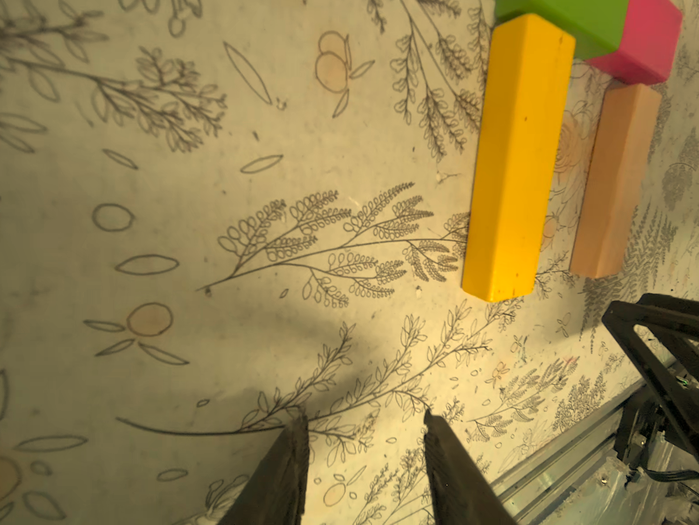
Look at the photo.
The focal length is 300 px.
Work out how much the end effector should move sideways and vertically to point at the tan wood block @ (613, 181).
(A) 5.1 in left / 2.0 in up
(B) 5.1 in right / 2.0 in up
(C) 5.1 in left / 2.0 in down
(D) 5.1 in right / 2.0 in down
(B)
